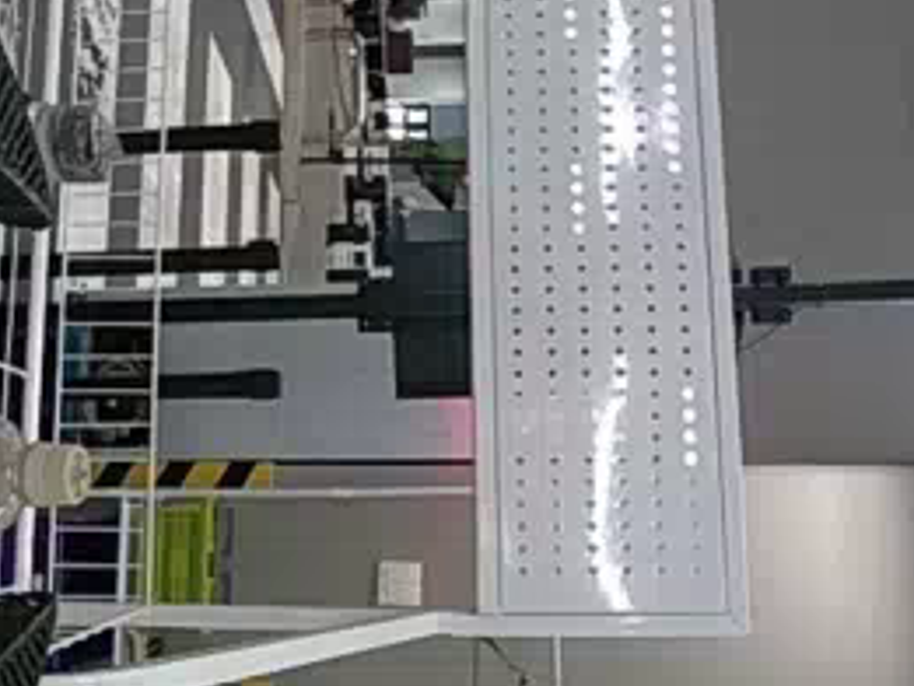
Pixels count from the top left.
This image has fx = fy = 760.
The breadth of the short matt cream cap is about 0.031 m.
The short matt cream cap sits 0.359 m from the camera.
